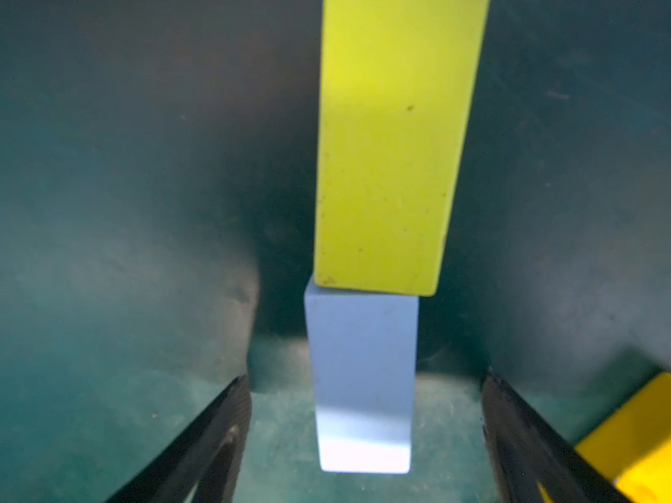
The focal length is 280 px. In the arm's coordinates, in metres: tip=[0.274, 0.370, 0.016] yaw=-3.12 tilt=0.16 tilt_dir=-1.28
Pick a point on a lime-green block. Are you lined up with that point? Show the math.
Lime-green block: at (388, 151)
Spot straight below the gripper: (360, 402)
Offset right in the image ≈ 0.006 m
Offset up in the image ≈ 0.076 m
Image right, in the arm's axes = (cos(yaw), sin(yaw)) = (cos(-3.12), sin(-3.12)) = (-1.000, -0.022)
Image up, in the arm's axes = (-sin(yaw), cos(yaw)) = (0.022, -1.000)
Move = offset right × image right + offset up × image up = 0.006 × (-1.000, -0.022) + 0.076 × (0.022, -1.000) = (-0.004, -0.076) m
New position = tip + move = (0.274, 0.370) + (-0.004, -0.076) = (0.270, 0.294) m
Distance to move = √((-0.004)² + (-0.076)²) = 0.076 m
Lined up (within 0.02 m)? 0.076 ≥ 0.02, so no
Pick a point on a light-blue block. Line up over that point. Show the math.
Light-blue block: at (362, 382)
Spot straight below the gripper: (360, 402)
Offset right in the image ≈ 0.001 m
Offset up in the image ≈ 0.019 m
Image right, in the arm's axes = (cos(yaw), sin(yaw)) = (cos(-3.12), sin(-3.12)) = (-1.000, -0.022)
Image up, in the arm's axes = (-sin(yaw), cos(yaw)) = (0.022, -1.000)
Move = offset right × image right + offset up × image up = 0.001 × (-1.000, -0.022) + 0.019 × (0.022, -1.000) = (-0.001, -0.019) m
New position = tip + move = (0.274, 0.370) + (-0.001, -0.019) = (0.273, 0.351) m
Distance to move = √((-0.001)² + (-0.019)²) = 0.019 m
Already lined up (within 0.02 m)? 0.019 < 0.02, so yes
